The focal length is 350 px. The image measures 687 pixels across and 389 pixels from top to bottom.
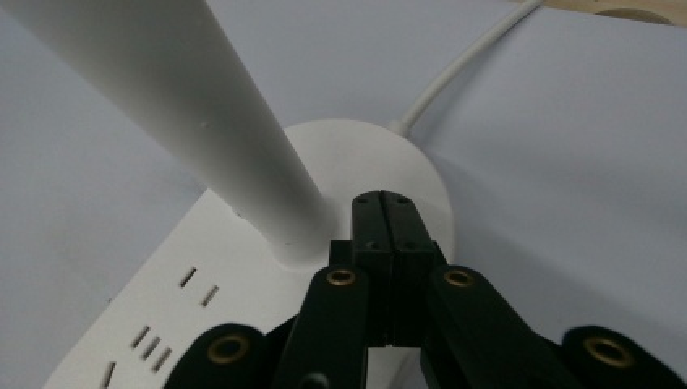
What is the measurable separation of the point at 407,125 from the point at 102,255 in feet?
0.546

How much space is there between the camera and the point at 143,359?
116 millimetres

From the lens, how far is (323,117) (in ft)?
0.617

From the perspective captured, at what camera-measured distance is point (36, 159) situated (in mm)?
234

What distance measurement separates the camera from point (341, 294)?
0.063 metres

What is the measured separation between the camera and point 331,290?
0.209 feet

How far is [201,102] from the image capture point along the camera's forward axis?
0.058 m

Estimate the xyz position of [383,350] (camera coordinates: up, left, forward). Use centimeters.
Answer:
(-4.2, -1.1, 9.5)

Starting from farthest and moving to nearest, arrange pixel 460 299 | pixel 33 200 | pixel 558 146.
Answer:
pixel 33 200, pixel 558 146, pixel 460 299

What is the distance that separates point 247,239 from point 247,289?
0.060ft

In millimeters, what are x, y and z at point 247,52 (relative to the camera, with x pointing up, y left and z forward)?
(93, 63, 231)

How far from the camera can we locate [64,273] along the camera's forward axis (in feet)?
0.594

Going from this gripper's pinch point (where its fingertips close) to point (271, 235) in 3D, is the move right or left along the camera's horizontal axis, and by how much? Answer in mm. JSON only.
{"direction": "left", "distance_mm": 30}

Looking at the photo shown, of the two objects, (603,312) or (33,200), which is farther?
(33,200)

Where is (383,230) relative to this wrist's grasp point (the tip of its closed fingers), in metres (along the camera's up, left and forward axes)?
(-0.002, 0.000, -0.033)

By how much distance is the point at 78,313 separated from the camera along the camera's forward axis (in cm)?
16.7

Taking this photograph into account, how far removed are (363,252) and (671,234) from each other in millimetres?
121

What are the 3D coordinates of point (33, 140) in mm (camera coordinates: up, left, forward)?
(38, 218, 246)

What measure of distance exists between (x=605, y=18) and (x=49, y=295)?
309mm

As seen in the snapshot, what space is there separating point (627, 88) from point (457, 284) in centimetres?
14.7

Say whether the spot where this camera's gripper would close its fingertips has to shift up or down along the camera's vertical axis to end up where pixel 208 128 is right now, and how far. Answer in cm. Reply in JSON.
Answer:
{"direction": "up", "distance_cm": 1.8}

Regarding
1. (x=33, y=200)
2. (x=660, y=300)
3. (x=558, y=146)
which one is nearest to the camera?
(x=660, y=300)

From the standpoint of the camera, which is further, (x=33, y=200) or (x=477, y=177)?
(x=33, y=200)

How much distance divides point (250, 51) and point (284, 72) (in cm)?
3.7

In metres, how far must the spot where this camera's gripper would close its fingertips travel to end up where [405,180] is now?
0.021

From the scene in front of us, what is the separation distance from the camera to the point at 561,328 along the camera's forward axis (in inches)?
4.61
